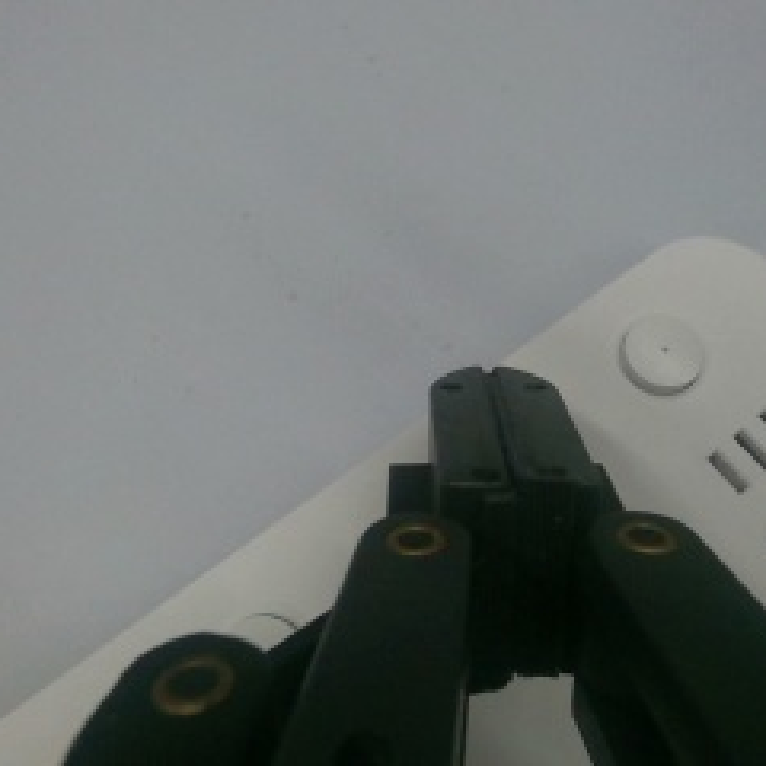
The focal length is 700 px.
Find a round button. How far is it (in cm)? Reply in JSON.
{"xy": [662, 346], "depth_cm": 12.0}
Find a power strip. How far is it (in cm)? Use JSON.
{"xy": [758, 432], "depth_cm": 11.6}
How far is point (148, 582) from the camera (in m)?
0.14
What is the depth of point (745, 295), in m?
0.13
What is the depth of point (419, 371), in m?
0.15
